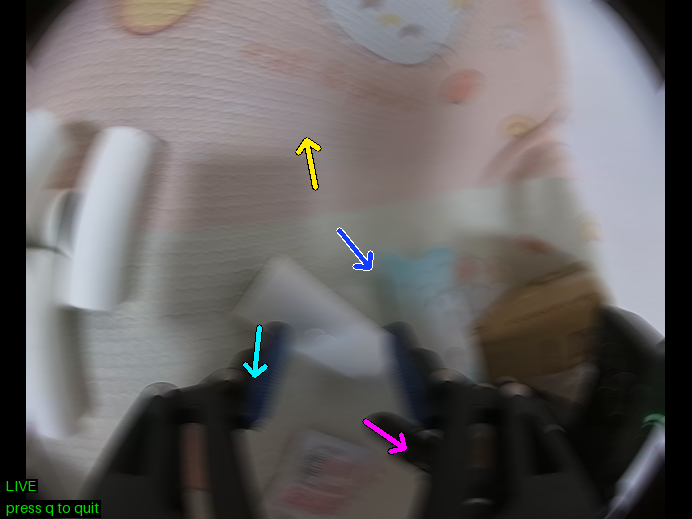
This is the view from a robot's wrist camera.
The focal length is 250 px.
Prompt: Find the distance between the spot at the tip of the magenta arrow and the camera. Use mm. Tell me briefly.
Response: Looks like 97 mm.

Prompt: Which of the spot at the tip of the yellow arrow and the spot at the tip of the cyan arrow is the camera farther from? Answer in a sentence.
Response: The more distant is the spot at the tip of the yellow arrow.

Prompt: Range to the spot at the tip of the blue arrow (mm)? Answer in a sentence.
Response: It's roughly 229 mm from the lens.

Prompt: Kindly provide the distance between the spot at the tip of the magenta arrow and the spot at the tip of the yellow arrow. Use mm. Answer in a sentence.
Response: They're about 231 mm apart.

